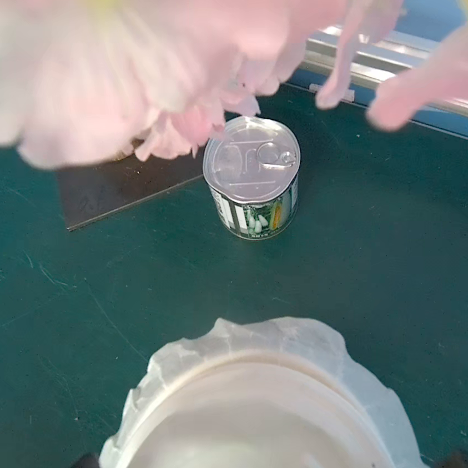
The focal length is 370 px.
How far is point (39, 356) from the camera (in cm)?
31.2
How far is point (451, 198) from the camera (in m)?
0.35
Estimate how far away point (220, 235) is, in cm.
34.5
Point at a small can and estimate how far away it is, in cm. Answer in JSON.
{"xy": [251, 161], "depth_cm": 30.0}
